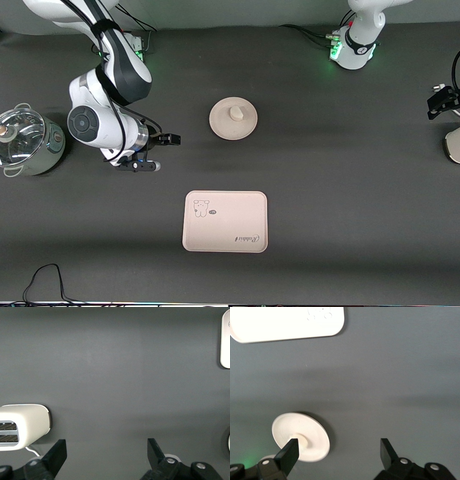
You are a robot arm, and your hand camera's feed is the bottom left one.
fingertips → the white toaster @ (23, 425)	41 cm
